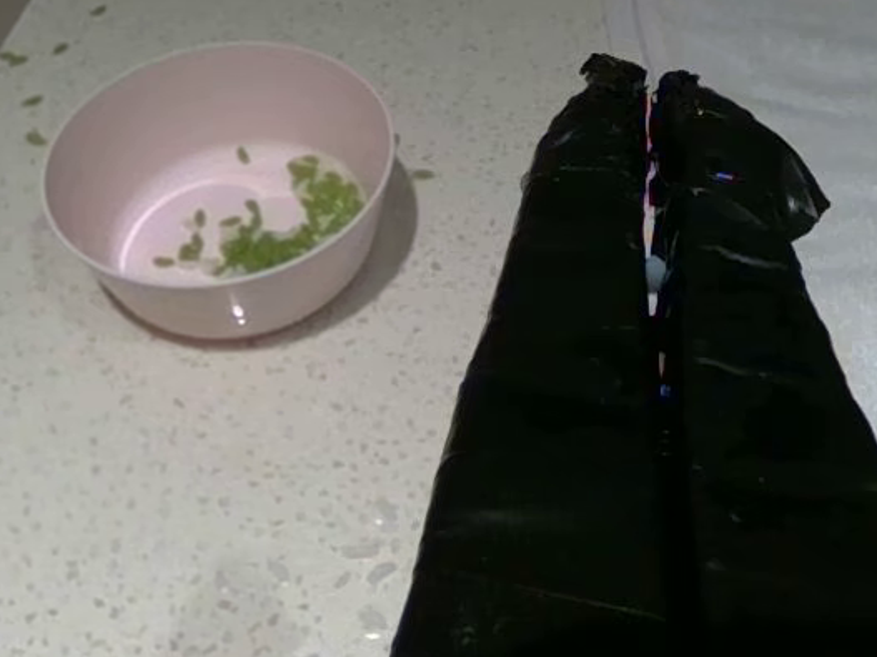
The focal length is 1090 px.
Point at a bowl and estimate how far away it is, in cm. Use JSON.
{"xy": [188, 145], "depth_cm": 42.1}
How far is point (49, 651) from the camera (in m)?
0.303
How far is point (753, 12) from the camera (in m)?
0.503
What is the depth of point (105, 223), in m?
0.394
